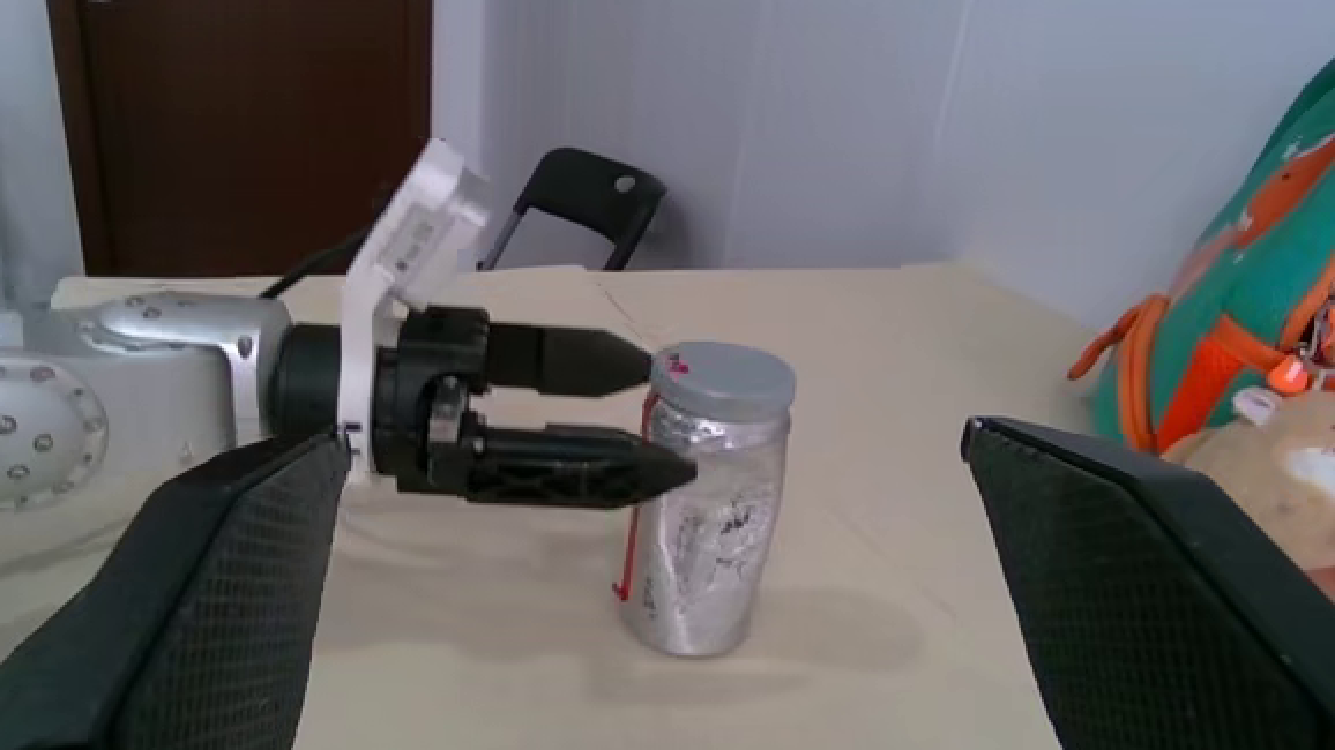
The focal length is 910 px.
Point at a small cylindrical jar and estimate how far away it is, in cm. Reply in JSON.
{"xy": [721, 398], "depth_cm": 29.3}
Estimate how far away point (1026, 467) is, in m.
0.09
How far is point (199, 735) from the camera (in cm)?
6.6
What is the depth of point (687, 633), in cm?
32.4
